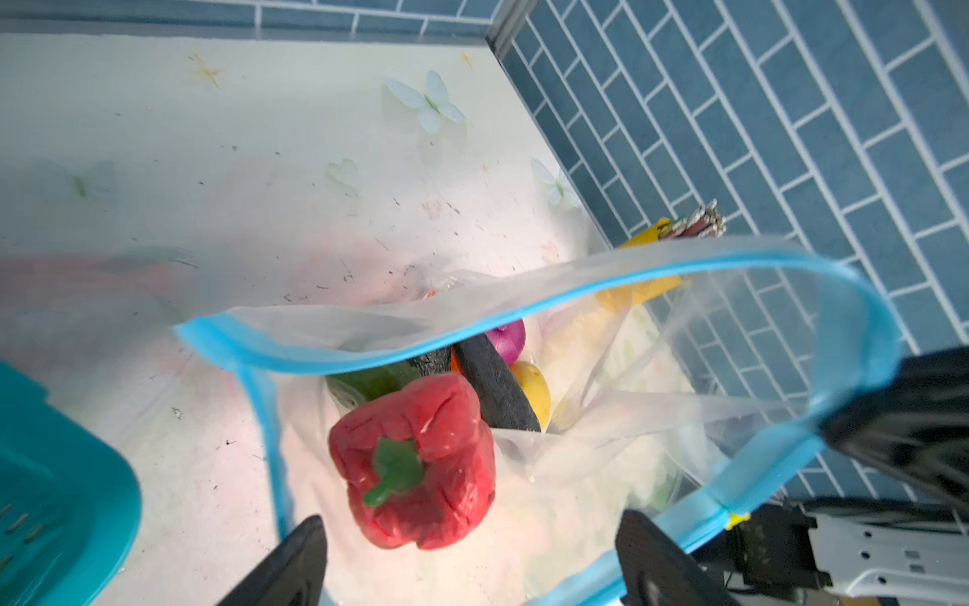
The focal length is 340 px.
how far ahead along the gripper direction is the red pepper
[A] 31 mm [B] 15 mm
A
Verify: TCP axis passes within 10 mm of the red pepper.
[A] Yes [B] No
B
